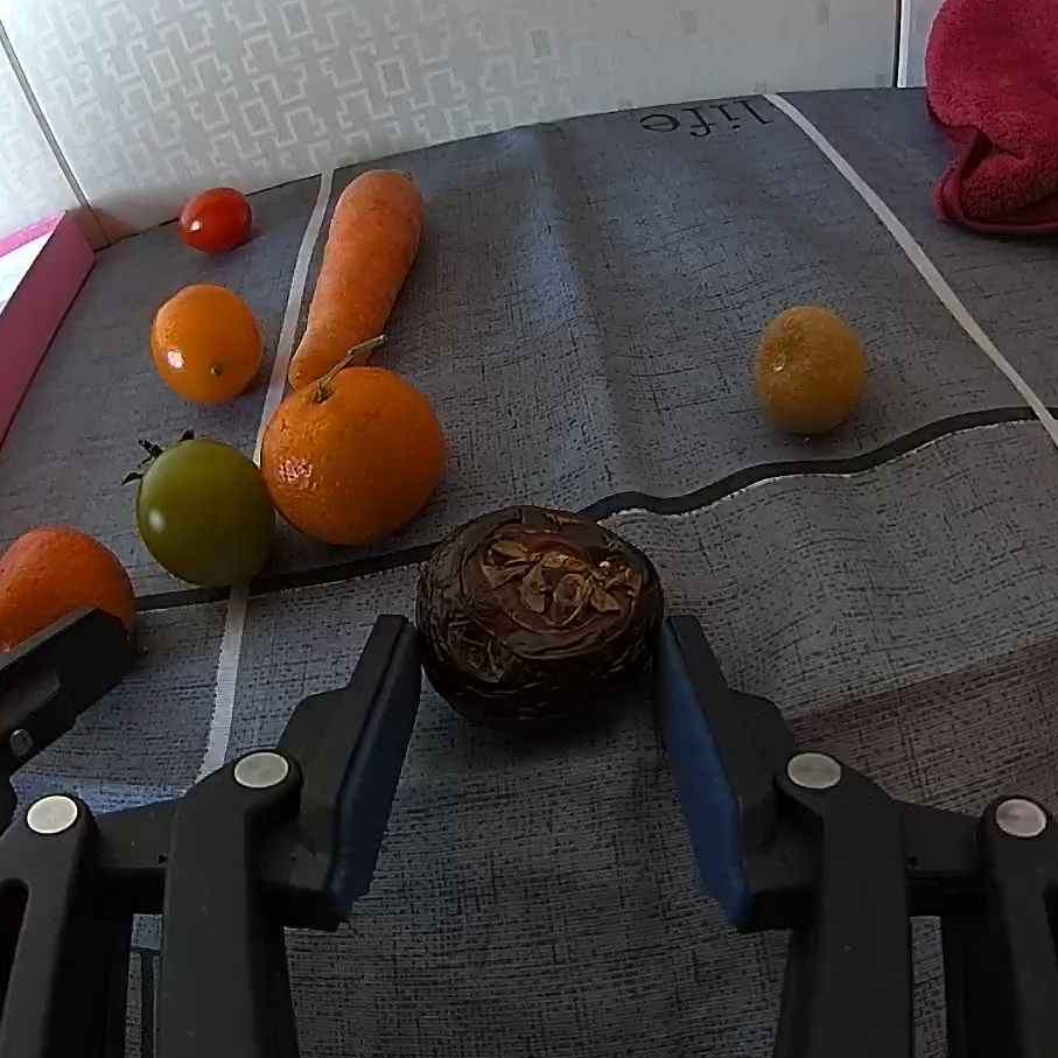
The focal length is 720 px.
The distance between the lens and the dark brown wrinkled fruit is eleven centimetres.
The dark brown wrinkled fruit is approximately four centimetres in width.
